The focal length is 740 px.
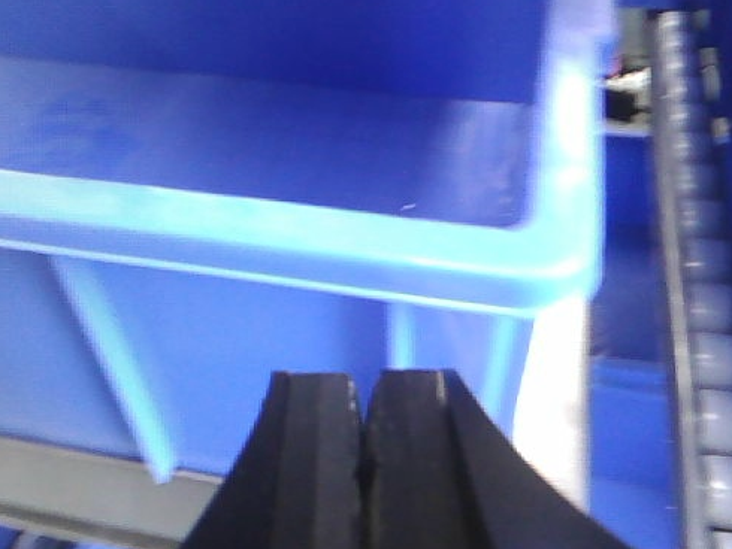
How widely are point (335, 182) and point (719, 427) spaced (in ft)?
0.82

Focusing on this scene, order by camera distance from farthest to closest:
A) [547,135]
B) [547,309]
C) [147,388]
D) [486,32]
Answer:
[486,32] → [147,388] → [547,135] → [547,309]

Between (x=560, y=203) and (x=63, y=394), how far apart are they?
206 millimetres

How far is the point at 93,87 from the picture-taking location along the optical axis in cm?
55.0

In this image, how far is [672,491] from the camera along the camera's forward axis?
385mm

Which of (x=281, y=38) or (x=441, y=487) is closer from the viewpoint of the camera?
(x=441, y=487)

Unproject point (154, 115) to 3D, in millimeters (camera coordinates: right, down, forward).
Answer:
(-152, -115, 523)

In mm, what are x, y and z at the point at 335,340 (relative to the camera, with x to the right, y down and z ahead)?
(-9, 20, 225)

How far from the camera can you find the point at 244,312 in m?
0.22

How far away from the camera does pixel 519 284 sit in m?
0.18

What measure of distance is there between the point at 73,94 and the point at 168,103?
0.243 feet

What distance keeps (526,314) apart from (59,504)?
0.27 metres

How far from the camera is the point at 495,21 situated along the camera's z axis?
18.05 inches

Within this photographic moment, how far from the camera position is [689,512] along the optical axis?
1.145 feet

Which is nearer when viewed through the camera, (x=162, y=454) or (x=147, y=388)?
(x=147, y=388)

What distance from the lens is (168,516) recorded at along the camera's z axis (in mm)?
341

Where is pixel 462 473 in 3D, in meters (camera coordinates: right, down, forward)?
(0.011, 0.023, 0.088)

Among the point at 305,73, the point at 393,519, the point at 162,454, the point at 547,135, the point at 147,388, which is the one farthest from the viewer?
the point at 305,73

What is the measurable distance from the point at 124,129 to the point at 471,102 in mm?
244

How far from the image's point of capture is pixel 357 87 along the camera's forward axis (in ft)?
1.72

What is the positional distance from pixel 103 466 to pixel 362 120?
0.28 metres

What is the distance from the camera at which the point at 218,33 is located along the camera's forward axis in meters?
0.51
